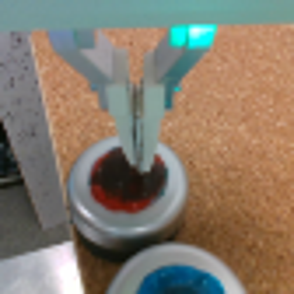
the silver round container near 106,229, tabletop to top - 4.0 cm
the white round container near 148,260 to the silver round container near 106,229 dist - 2.9 cm
